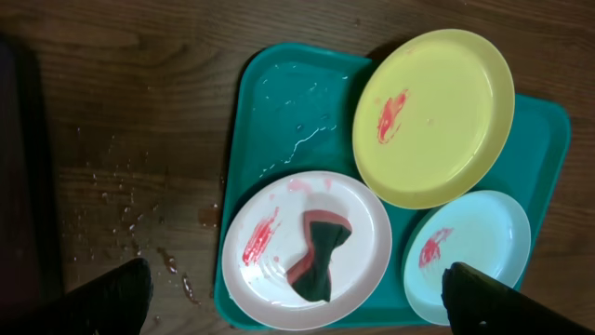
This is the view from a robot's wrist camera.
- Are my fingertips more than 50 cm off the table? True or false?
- False.
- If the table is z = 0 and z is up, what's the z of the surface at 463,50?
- Roughly 3.4 cm.
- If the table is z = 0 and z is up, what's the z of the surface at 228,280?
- Roughly 1.6 cm.
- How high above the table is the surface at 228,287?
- Roughly 2.0 cm.
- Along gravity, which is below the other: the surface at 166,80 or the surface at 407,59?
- The surface at 166,80.
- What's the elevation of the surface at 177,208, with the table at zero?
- Roughly 0.0 cm.
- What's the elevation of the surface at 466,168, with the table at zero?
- Roughly 1.9 cm.
